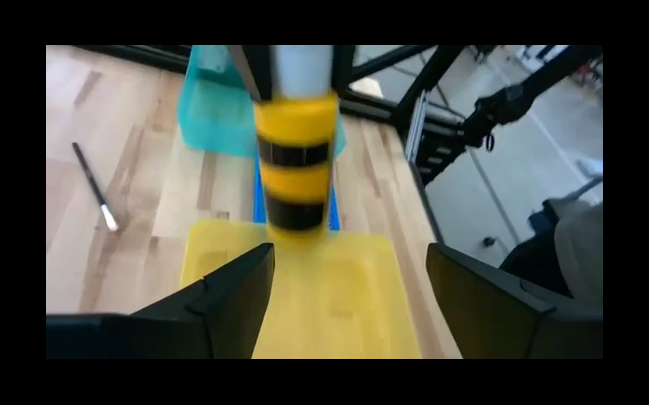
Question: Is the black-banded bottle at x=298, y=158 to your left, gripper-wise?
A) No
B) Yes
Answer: B

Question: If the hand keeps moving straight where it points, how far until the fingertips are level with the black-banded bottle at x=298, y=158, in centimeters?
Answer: 0.9 centimetres

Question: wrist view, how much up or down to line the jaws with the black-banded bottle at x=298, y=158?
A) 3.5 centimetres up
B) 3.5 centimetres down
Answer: A

